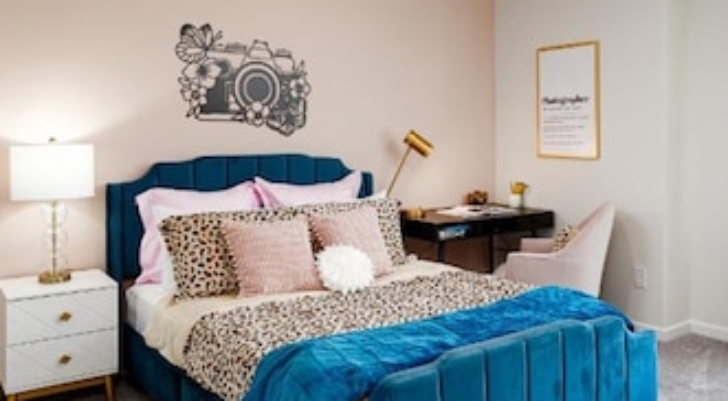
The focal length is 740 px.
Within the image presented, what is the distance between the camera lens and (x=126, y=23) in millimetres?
3988

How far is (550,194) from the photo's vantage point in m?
5.10

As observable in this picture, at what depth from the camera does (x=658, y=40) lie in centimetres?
429

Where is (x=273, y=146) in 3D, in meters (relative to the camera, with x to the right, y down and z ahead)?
(-0.52, -0.32, 4.48)

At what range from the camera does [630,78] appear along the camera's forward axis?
14.7ft

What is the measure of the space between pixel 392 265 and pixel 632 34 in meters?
2.11

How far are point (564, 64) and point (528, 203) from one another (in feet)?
3.36

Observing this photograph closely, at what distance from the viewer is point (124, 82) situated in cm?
401

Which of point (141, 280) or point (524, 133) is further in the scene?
point (524, 133)

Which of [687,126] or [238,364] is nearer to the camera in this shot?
[238,364]

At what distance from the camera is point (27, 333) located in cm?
340

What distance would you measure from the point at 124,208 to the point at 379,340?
76.8 inches

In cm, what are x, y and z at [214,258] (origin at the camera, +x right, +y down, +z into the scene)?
(-67, 26, 345)

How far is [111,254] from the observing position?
395cm

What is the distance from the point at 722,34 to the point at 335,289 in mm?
2793

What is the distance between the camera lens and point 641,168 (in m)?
4.46

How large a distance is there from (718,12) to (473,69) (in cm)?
174

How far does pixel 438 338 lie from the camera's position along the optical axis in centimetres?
255

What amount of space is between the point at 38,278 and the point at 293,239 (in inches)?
48.0

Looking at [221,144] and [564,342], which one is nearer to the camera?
[564,342]

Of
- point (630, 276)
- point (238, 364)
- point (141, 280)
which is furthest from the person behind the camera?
point (630, 276)

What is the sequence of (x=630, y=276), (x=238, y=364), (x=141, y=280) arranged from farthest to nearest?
(x=630, y=276) > (x=141, y=280) > (x=238, y=364)

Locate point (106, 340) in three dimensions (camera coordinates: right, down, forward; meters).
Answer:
(-1.19, 0.65, 3.60)
